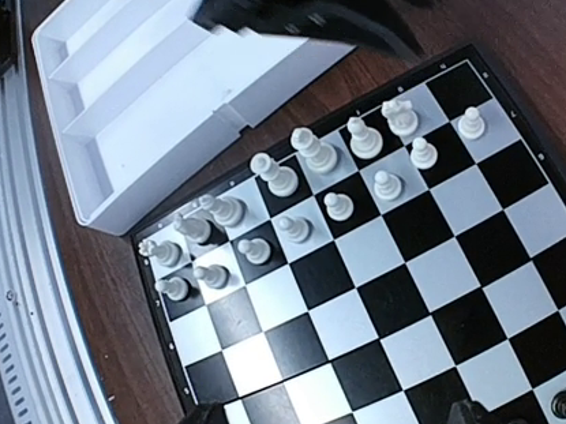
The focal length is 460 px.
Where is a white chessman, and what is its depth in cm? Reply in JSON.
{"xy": [321, 157], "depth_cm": 28.1}
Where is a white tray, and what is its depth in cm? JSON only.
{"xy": [152, 93], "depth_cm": 37.2}
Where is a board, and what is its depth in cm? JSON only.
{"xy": [484, 286], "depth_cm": 23.8}
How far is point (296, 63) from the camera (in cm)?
30.4
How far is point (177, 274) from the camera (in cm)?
29.7
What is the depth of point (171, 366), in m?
0.278
